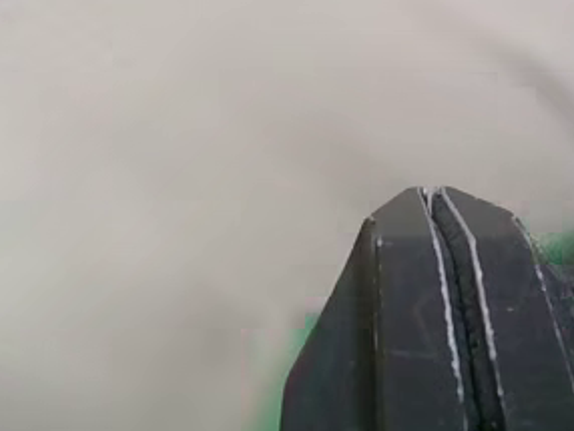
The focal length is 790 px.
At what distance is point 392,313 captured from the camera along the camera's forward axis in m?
0.07

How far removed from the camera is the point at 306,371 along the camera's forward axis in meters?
0.07

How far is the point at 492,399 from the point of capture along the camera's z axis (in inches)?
2.36

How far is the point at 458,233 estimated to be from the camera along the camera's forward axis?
0.250ft

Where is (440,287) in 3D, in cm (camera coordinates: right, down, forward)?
(1.3, 0.6, 6.8)

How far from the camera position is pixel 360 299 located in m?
0.07

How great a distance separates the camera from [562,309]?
2.74 inches

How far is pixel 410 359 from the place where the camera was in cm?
6.2

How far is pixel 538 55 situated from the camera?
0.24 meters

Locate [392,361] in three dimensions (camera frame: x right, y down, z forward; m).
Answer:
(0.008, 0.011, 0.061)

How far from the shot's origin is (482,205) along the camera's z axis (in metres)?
0.08

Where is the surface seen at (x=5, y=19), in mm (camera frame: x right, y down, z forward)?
(-75, -53, 216)
